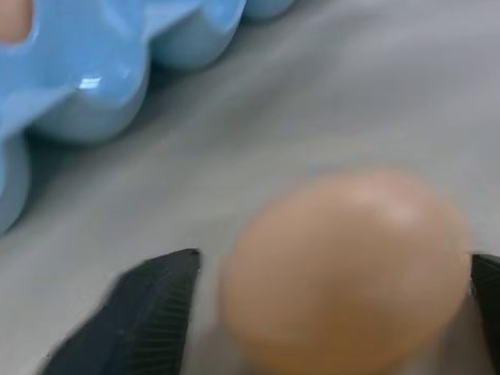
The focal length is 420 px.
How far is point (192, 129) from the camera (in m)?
0.153
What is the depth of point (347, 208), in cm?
9.0
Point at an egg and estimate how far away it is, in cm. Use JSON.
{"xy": [344, 277], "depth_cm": 7.9}
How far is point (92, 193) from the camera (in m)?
0.136
